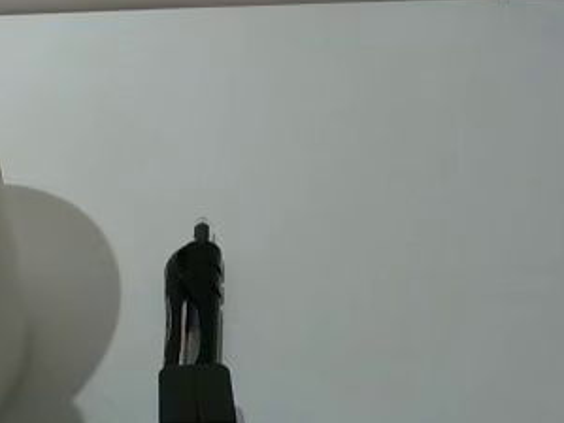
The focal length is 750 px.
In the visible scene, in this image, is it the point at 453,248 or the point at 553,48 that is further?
the point at 553,48

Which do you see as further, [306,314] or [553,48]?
[553,48]

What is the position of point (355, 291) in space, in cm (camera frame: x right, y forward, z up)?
(2.0, 21.2, -2.2)

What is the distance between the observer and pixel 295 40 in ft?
0.928

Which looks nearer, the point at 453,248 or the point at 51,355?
the point at 51,355

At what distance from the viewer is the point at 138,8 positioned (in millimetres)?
305

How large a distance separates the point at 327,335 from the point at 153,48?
0.436 ft

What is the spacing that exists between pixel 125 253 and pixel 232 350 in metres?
0.046

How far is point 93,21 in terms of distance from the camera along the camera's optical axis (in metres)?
0.283

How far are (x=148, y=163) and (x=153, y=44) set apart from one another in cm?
5.8

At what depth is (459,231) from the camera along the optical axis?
0.225 metres

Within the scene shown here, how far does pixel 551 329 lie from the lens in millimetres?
207

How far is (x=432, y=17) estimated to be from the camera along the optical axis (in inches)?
11.63

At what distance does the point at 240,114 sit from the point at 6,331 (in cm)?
12.1

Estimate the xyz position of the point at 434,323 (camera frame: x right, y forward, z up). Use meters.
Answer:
(0.040, 0.207, -0.029)

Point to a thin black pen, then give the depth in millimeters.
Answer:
[195, 280], 195 millimeters

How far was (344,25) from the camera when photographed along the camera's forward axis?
0.289 metres

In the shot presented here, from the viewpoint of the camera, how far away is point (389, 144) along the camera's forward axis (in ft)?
0.818
